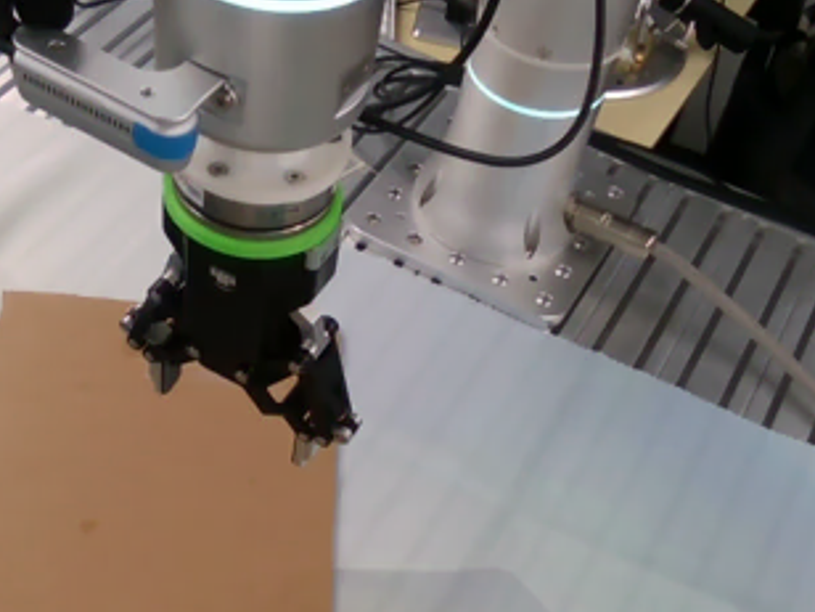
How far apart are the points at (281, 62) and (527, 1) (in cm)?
53.7
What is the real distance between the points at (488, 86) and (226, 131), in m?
0.57
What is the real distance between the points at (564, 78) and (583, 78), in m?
0.02
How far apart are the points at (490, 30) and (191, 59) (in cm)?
57.0
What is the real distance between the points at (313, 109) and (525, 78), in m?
0.54
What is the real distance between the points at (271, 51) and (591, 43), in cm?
56.5
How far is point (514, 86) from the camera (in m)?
1.01
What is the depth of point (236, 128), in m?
0.52
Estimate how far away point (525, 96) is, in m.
1.01
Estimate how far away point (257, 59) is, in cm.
48.5
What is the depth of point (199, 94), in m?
0.51
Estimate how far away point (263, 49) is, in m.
0.48
